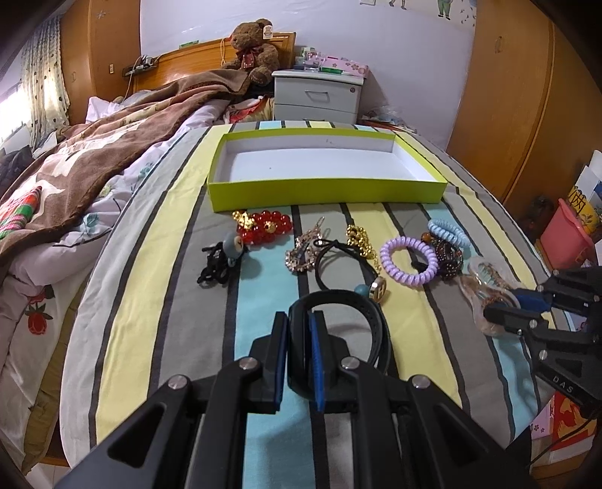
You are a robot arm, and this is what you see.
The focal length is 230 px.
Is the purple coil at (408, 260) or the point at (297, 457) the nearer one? point at (297, 457)
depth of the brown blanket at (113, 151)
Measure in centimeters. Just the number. 44.8
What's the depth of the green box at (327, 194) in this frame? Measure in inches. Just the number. 9.0
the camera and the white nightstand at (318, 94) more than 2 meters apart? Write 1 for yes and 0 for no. 0
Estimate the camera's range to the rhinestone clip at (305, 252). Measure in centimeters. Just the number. 18.9
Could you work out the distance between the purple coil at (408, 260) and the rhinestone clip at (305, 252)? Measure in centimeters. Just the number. 9.5
